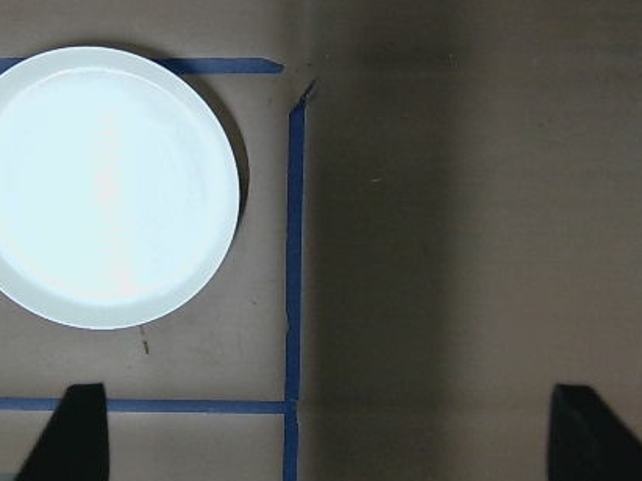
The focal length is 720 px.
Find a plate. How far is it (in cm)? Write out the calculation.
Position in the image: (94, 174)
Endpoints: (94, 47), (94, 328)
Span in the image = 328 - 47 = 281 px
Physical span ≈ 18.4 cm
Depth = focal length × physical span / span in the image = 720 × 18.4 / 281 = 47.1 cm
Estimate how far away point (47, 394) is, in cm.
50.3
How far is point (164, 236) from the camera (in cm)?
47.0
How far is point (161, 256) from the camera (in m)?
0.473
